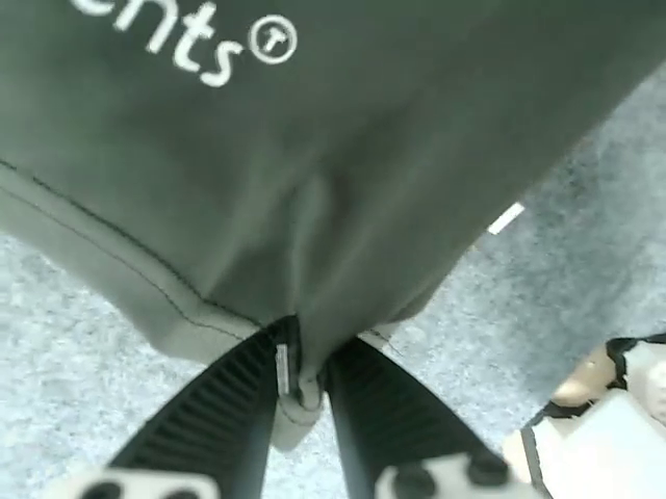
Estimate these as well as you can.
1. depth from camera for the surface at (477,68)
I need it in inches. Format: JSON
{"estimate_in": 5.4}
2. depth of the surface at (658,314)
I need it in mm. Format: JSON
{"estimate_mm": 211}
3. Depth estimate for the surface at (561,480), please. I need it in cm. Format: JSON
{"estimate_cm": 21.4}
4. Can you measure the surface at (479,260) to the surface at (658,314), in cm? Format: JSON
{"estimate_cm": 9.5}
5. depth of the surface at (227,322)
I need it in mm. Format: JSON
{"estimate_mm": 166}
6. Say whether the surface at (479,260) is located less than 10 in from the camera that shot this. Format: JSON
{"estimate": true}
